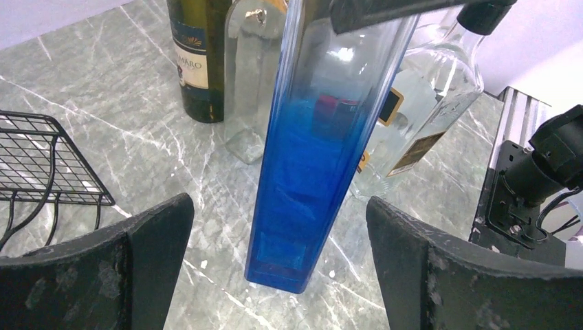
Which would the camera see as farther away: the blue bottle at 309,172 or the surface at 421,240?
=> The blue bottle at 309,172, I'd say.
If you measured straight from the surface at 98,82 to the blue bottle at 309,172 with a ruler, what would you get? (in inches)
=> ~16.1 inches
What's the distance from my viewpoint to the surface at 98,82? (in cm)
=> Estimated at 43.6 centimeters.
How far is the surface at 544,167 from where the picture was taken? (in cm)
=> Roughly 39.5 centimeters from the viewpoint.
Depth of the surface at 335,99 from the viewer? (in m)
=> About 0.154 meters from the camera.
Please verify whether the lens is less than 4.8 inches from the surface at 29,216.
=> nope
